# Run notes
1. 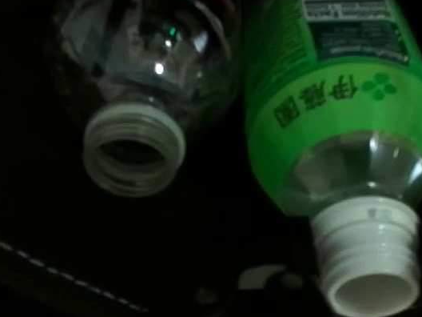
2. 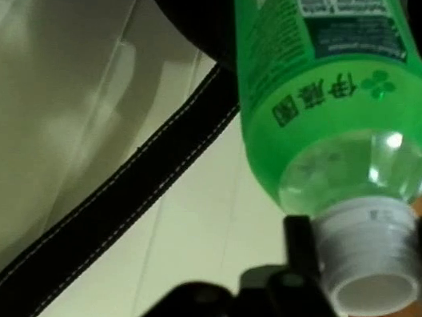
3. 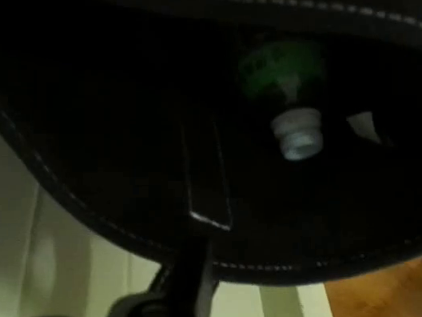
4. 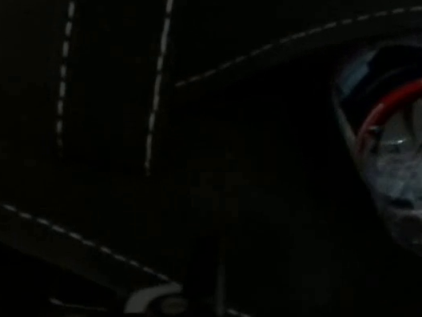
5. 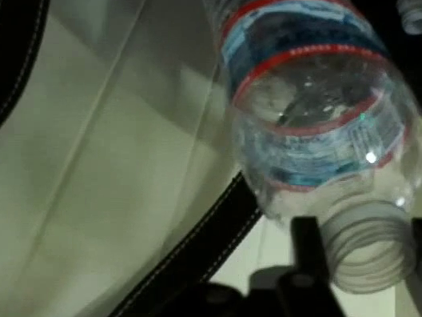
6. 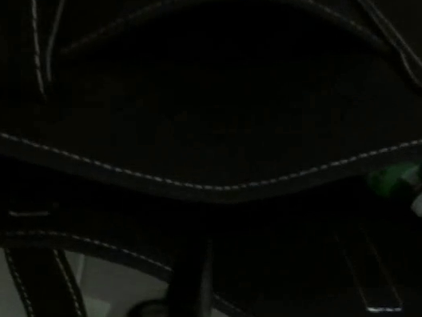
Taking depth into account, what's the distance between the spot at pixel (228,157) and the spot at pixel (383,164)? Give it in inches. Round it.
approximately 3 inches
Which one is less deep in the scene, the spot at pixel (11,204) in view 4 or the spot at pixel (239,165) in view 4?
the spot at pixel (11,204) in view 4
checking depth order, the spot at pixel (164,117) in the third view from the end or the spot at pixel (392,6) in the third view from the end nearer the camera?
the spot at pixel (164,117) in the third view from the end
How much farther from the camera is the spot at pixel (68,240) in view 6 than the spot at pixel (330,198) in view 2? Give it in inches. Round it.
6 inches
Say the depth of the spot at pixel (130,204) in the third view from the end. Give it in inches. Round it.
approximately 7 inches
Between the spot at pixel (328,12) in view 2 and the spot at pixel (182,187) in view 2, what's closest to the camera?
the spot at pixel (328,12) in view 2
